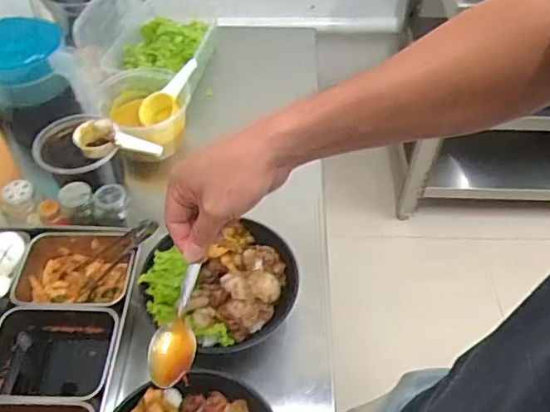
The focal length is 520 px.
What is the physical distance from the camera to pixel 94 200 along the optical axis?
630 millimetres

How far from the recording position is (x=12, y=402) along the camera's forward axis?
0.512m

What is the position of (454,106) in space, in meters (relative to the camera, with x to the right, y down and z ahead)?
(0.139, -0.077, 0.402)

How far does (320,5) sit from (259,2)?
208 millimetres

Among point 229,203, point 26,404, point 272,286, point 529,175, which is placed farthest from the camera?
point 529,175

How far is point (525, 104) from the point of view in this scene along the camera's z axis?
15.91 inches

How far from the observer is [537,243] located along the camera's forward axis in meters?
1.728

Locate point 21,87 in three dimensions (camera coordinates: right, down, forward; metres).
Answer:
(-0.364, -0.170, 0.744)

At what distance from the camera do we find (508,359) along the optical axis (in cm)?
27.0

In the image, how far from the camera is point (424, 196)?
1650 mm

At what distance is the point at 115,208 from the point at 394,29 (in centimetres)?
144.1

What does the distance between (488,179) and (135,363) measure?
1341 millimetres

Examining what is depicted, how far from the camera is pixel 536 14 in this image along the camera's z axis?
368mm

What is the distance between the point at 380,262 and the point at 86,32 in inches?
46.89

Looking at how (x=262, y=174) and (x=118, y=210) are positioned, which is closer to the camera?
(x=262, y=174)

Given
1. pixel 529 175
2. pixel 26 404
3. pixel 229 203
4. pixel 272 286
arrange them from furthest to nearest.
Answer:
pixel 529 175, pixel 272 286, pixel 26 404, pixel 229 203

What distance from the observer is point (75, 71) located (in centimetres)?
77.8

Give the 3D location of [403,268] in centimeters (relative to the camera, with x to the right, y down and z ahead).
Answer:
(43.3, 21.2, 175.2)

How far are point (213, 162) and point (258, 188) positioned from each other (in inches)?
1.63

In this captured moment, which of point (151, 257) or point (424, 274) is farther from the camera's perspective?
point (424, 274)

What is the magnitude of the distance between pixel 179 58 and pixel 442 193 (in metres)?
1.056

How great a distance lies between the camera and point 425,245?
5.652 ft

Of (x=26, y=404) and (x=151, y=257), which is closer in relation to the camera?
(x=26, y=404)
